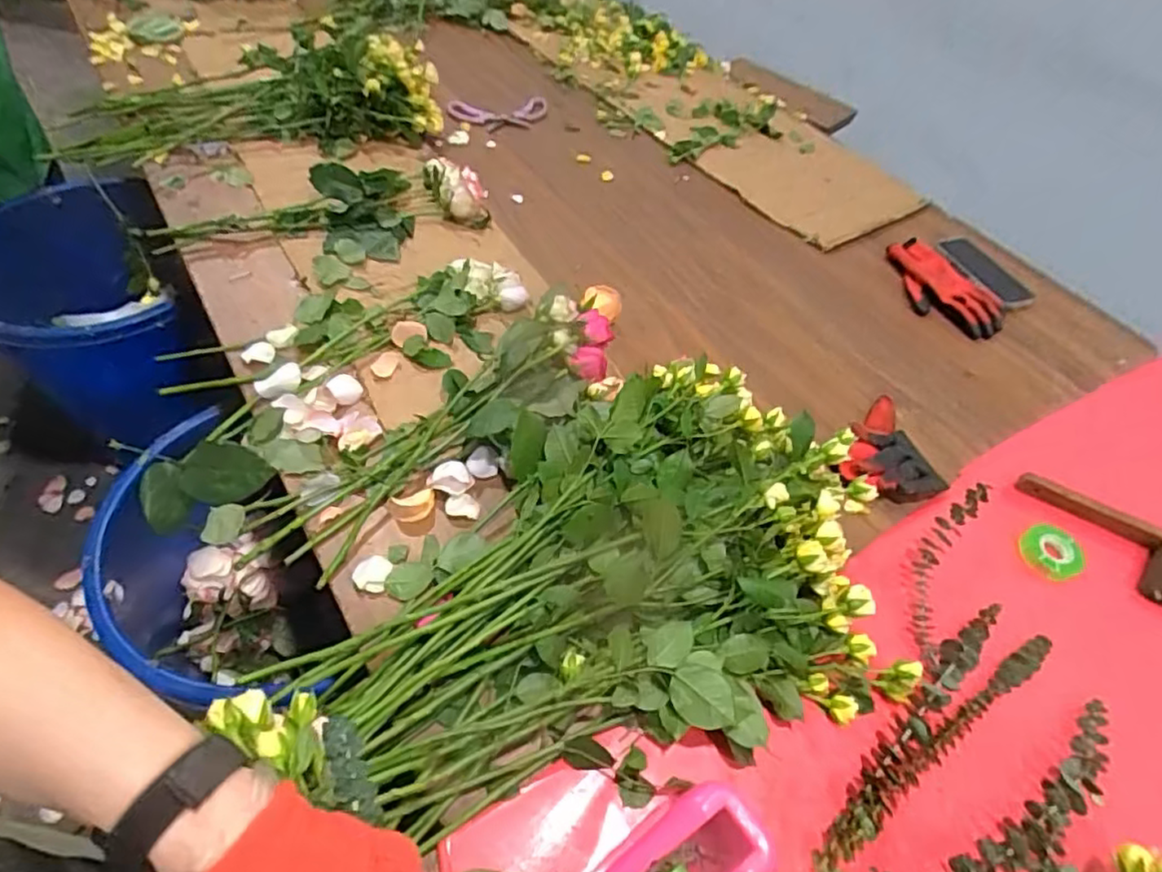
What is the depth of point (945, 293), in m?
0.957
